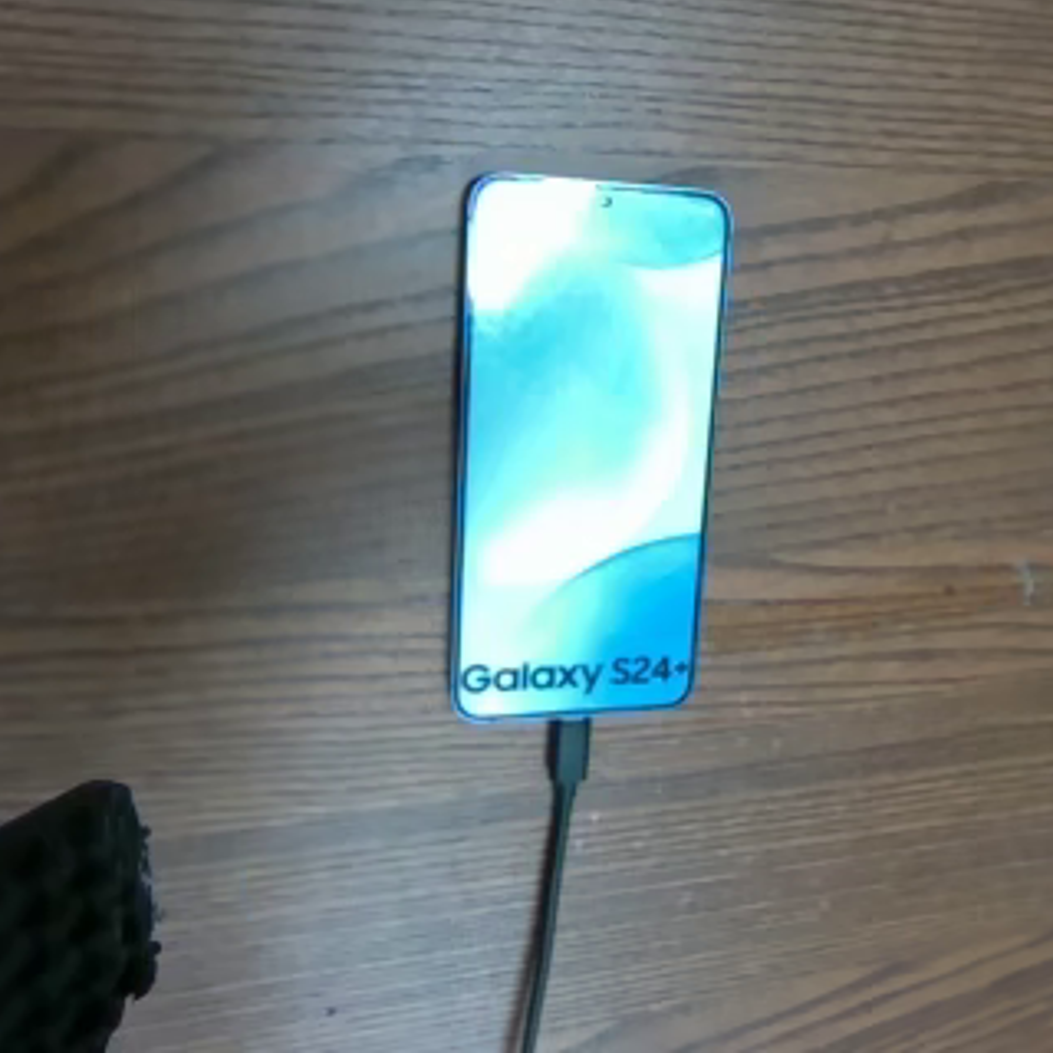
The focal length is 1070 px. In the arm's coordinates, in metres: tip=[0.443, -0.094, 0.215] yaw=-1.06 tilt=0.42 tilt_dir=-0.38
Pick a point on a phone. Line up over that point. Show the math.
Phone: at (590, 251)
Where the gripper would land: (403, 433)
Error right in the image ~ 0.051 m
Error up in the image ~ 0.050 m
Image right, in the arm's axes = (cos(yaw), sin(yaw)) = (cos(-1.06), sin(-1.06)) = (0.489, -0.872)
Image up, in the arm's axes = (-sin(yaw), cos(yaw)) = (0.872, 0.489)
Move = error right * image right + error up * image up = 0.051 * (0.489, -0.872) + 0.050 * (0.872, 0.489) = (0.069, -0.020) m
Target = tip + move = (0.443, -0.094) + (0.069, -0.020) = (0.512, -0.114) m
Distance to move = sqrt(0.069**2 + (-0.020)**2) = 0.072 m
Lined up before the move (within 0.02 m)? 0.072 >= 0.02, so no
